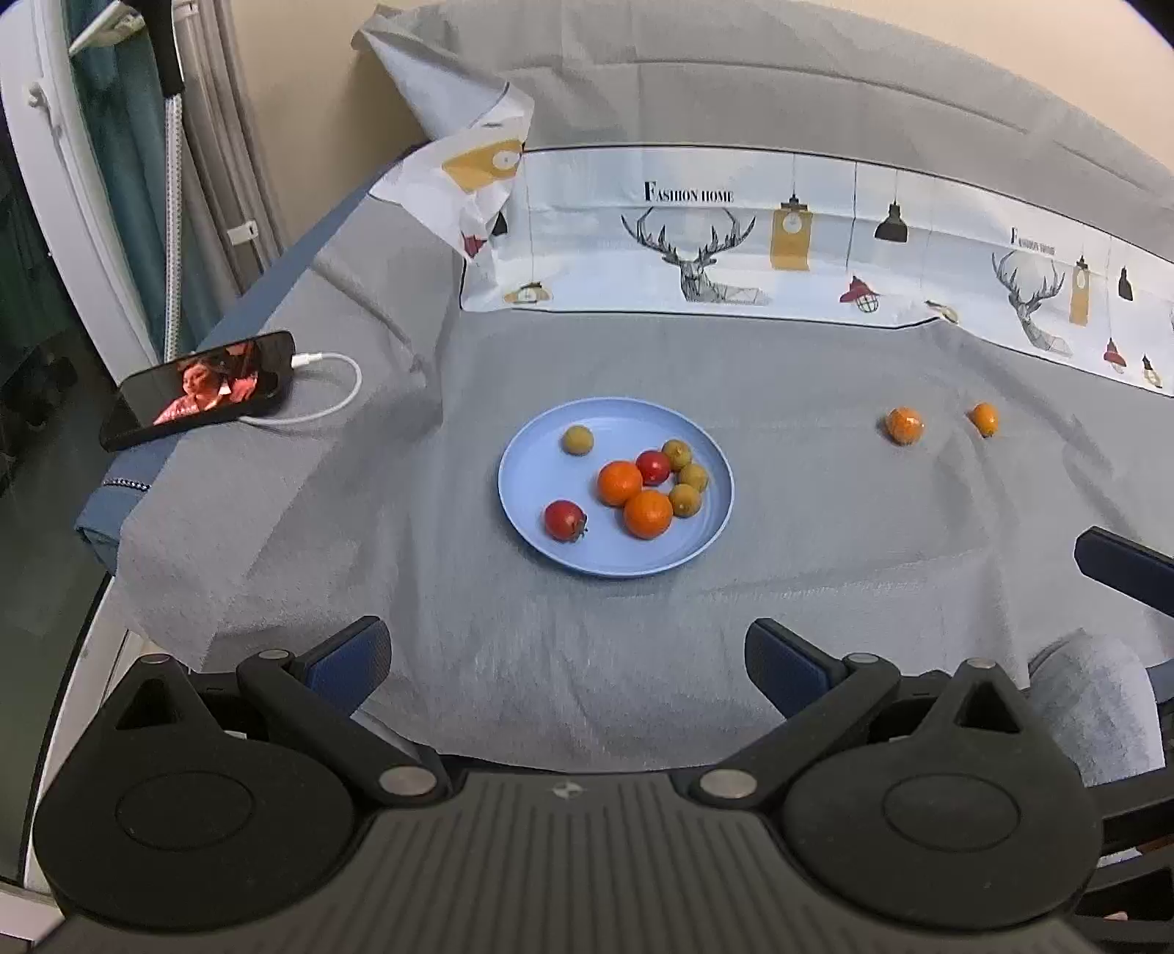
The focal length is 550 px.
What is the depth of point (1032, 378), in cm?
54.4
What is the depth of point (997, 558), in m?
0.372
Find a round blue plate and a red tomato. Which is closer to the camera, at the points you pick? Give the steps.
Round blue plate: pixel (536, 472), depth ~ 46.6 cm
Red tomato: pixel (564, 518), depth ~ 41.4 cm
Comparison: 41.4 < 46.6
Closer: red tomato
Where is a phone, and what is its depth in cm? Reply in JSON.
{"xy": [238, 379], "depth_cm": 31.3}
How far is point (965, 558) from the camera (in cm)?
38.2
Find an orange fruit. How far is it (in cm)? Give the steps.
Position in the image: (650, 511)
Edge pixels: (637, 536), (657, 491)
Size in pixels = sqrt((657 - 637)**2 + (536 - 491)**2) = 49 px
Actual size ~ 3.8 cm
Distance = focal length * actual size / size in pixels = 550 * 3.8 / 49 = 42.7 cm
